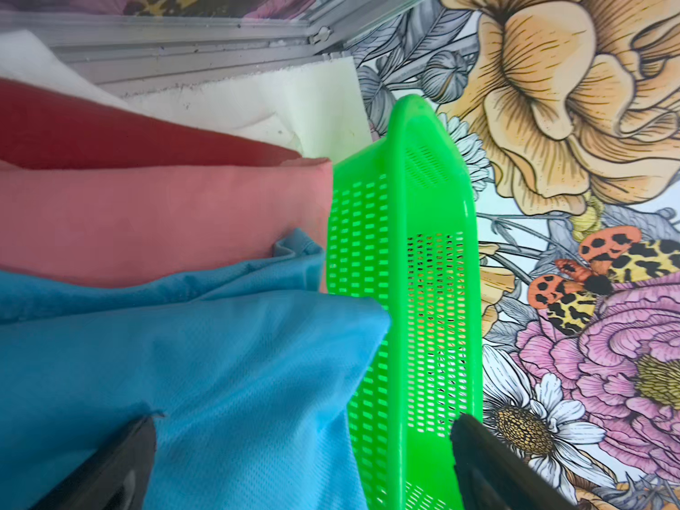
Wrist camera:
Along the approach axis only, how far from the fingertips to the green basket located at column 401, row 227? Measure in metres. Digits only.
0.116
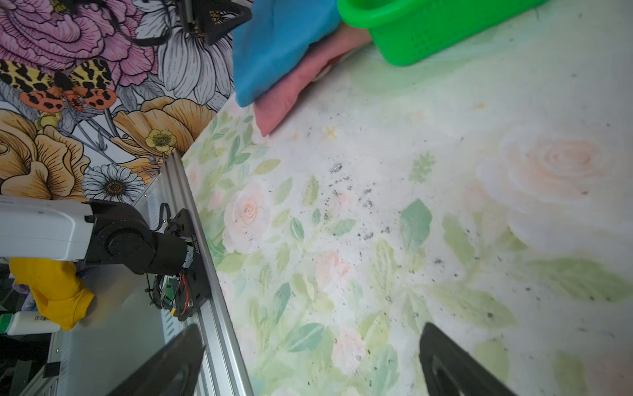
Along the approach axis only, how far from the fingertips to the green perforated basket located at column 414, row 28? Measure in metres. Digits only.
0.235
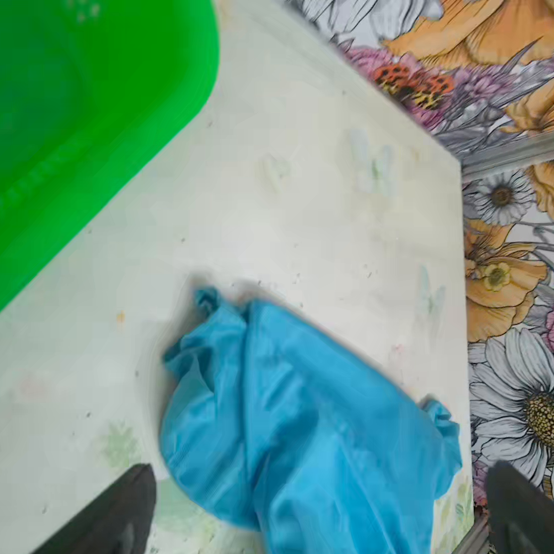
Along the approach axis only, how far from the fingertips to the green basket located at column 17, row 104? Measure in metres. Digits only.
0.156
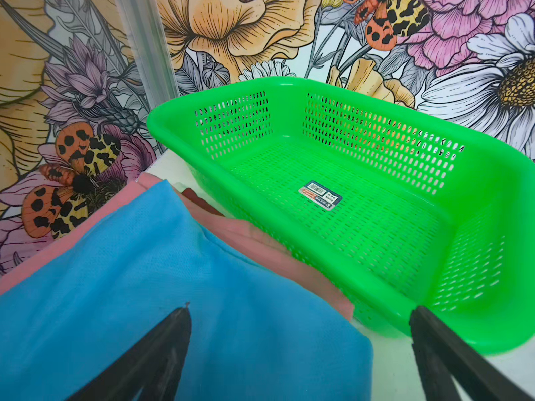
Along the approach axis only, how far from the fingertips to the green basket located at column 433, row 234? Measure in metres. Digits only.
0.158
